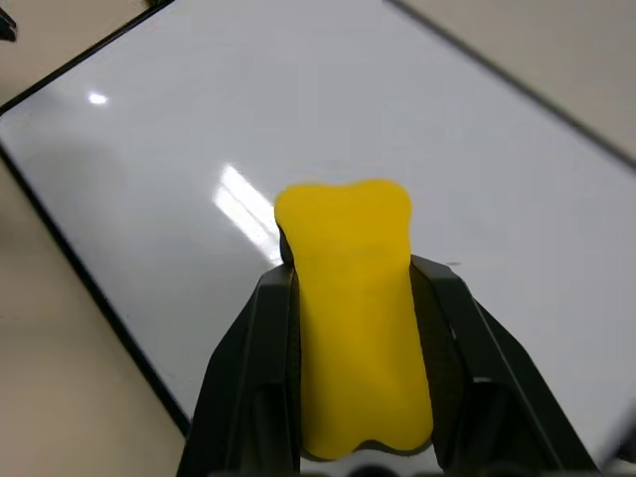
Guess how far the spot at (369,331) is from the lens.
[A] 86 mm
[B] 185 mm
A
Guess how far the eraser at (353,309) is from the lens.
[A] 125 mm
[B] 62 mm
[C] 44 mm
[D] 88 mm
D
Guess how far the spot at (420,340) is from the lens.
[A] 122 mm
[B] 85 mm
B
